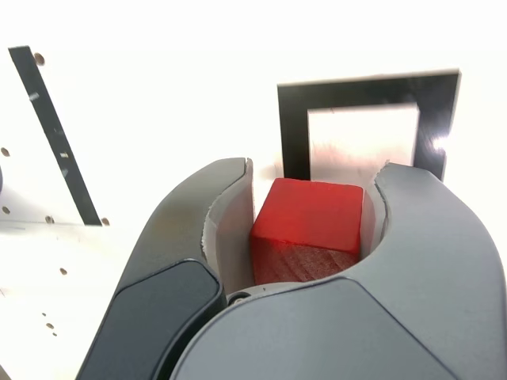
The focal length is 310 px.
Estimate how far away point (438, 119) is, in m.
0.17
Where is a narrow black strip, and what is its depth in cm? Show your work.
Position in the image: (57, 136)
Opposite edges: (19, 47), (95, 225)
Size in pixels = √((95 - 19)² + (225 - 47)²) = 194 px
Actual size ≈ 14.8 cm
Distance = focal length · actual size / size in pixels = 310 · 14.8 / 194 = 23.6 cm
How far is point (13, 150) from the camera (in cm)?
26.2
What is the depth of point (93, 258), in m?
0.30
